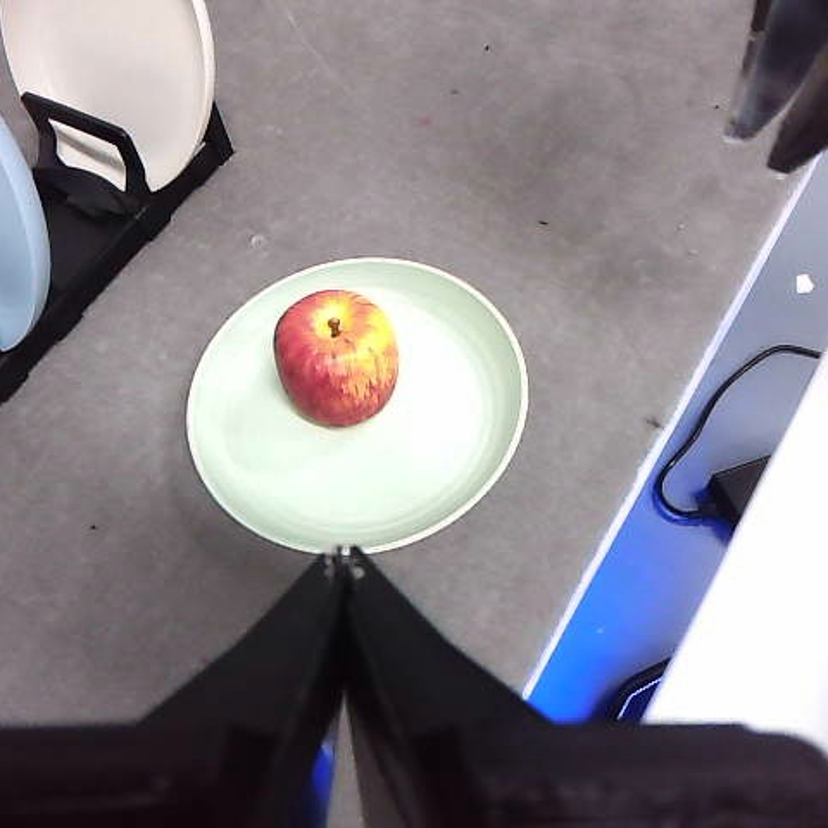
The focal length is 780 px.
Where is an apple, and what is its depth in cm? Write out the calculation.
Position in the image: (337, 357)
Edge pixels: (337, 290), (337, 426)
Span in pixels = 426 - 290 = 136 px
True span ≈ 7.9 cm
Depth = focal length · true span / span in pixels = 780 · 7.9 / 136 = 45.3 cm
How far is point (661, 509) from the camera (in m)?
1.154
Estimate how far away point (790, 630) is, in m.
0.365
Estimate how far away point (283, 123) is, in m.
0.619
